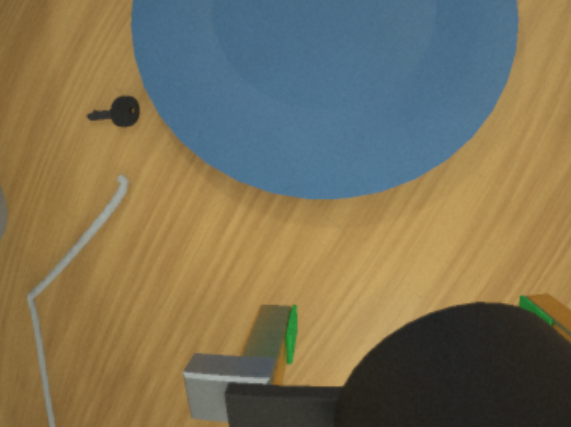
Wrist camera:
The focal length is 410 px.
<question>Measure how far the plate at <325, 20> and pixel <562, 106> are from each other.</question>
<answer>6.3 inches.</answer>
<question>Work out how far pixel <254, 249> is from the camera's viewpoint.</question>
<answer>9.7 inches.</answer>
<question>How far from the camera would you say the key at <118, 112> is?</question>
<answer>9.4 inches.</answer>
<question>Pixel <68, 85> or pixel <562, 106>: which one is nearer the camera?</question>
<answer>Pixel <562, 106>.</answer>
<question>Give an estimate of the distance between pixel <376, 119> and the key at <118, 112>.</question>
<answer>6.2 inches.</answer>
